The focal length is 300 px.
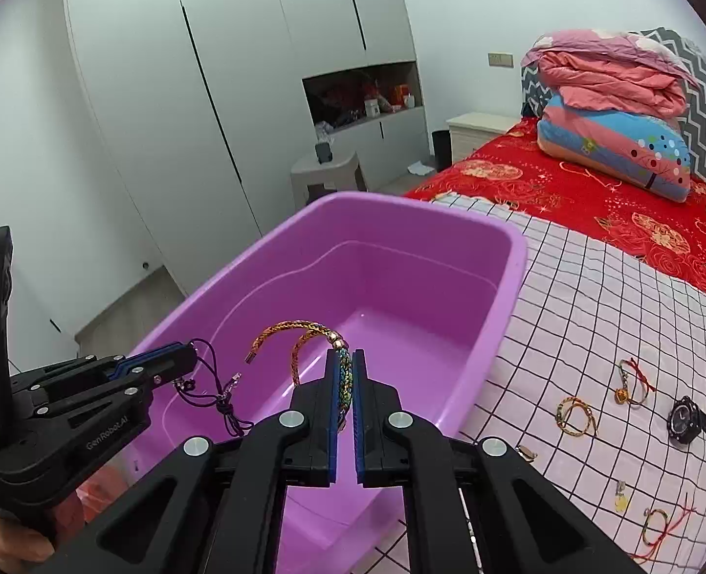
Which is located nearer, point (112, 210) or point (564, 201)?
point (564, 201)

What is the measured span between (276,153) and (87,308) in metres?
1.641

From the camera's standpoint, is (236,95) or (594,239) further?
(236,95)

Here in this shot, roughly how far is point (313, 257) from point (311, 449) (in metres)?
0.313

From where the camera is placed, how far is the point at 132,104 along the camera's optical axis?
0.829 m

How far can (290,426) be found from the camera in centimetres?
7.4

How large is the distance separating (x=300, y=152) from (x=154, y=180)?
79.2cm

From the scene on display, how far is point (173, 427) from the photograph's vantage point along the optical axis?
0.244m

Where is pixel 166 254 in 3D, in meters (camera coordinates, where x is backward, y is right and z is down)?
(-1.254, -0.901, -0.160)

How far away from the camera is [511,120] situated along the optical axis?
1.492m

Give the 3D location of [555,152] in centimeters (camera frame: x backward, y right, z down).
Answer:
(-81.0, 72.4, -47.8)

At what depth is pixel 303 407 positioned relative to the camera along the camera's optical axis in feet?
0.288

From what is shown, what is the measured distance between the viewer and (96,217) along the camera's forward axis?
1.308m

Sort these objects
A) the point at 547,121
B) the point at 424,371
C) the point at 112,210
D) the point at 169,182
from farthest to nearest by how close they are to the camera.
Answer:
the point at 112,210
the point at 169,182
the point at 547,121
the point at 424,371

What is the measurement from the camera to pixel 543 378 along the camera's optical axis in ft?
1.026

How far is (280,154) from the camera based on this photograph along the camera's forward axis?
1437 mm

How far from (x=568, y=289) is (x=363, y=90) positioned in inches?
84.33
